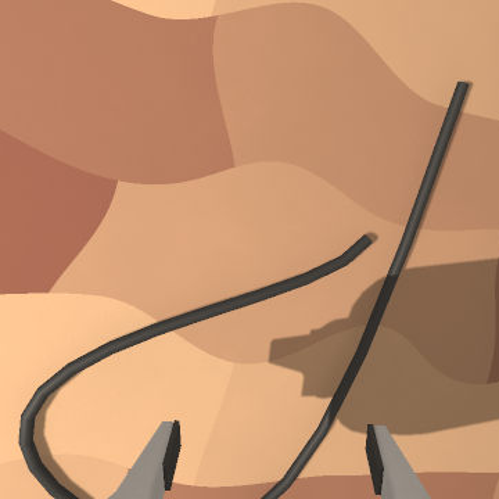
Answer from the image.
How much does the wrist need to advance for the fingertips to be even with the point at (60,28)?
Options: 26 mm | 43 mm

43 mm

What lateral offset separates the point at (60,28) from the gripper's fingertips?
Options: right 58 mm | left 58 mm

left 58 mm

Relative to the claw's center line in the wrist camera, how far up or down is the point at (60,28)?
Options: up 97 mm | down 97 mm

up 97 mm

